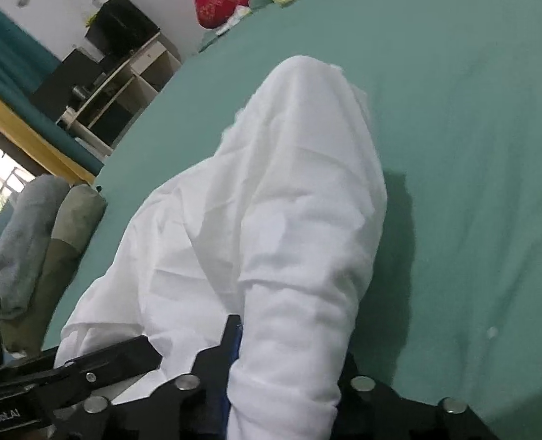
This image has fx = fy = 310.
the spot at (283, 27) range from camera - 51.9 cm
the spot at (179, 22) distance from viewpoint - 169.8 cm
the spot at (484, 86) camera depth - 14.4 cm
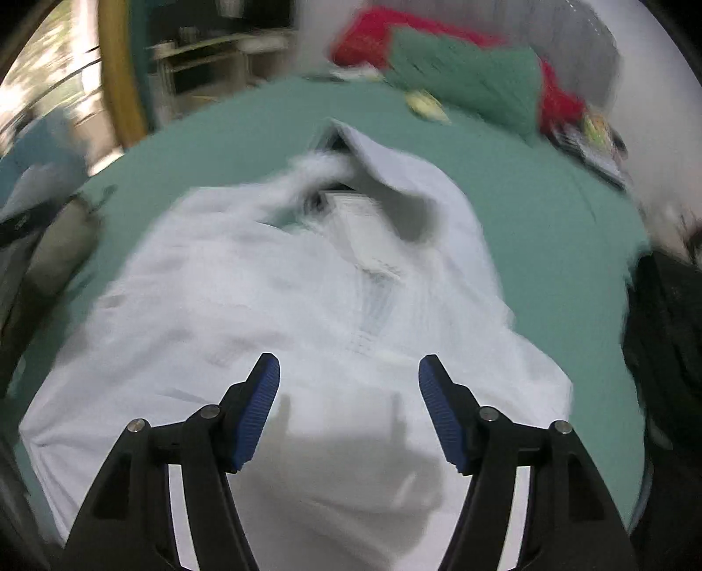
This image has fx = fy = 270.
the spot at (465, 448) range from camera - 6.3 cm
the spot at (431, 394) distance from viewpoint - 9.7 cm
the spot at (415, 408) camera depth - 15.3 cm
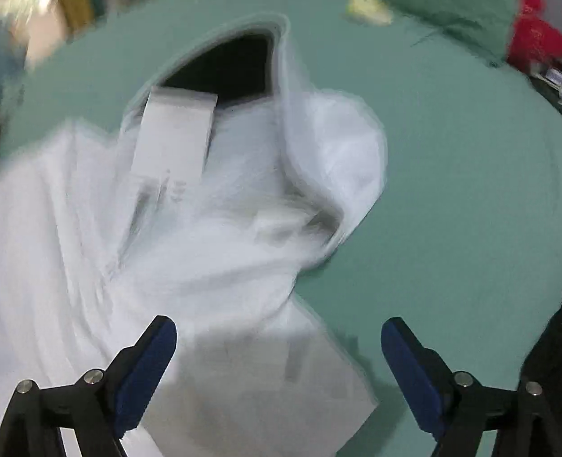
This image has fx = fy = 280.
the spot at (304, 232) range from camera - 19.3 cm
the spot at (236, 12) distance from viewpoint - 45.1 cm
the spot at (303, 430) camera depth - 14.1 cm
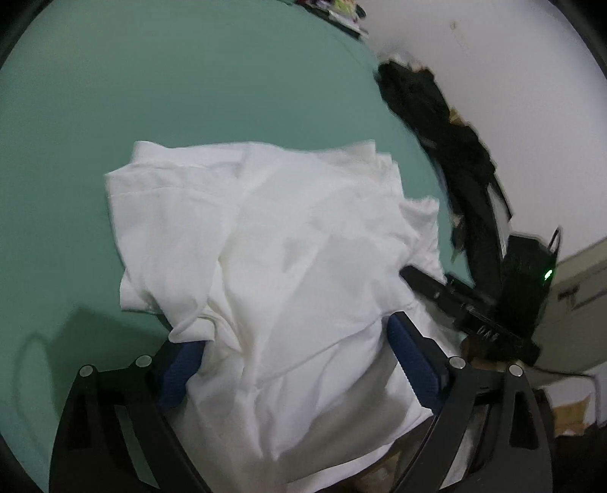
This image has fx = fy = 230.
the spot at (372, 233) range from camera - 14.0 cm
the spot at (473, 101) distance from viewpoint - 128.6 cm
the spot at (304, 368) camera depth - 9.5 cm
